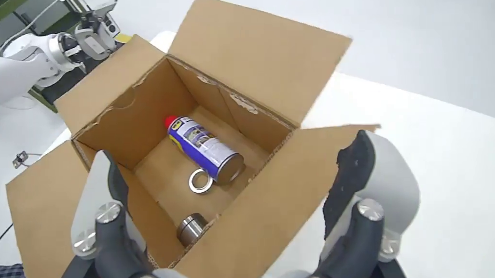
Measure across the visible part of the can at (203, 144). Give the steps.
Physical span ≈ 5.9 cm
Edge pixels: (191, 158), (213, 135)
Span in pixels = √((213 - 191)² + (158 - 135)²) = 32 px
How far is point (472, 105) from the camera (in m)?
1.002
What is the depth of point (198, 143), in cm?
41.9
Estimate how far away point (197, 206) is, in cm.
43.9
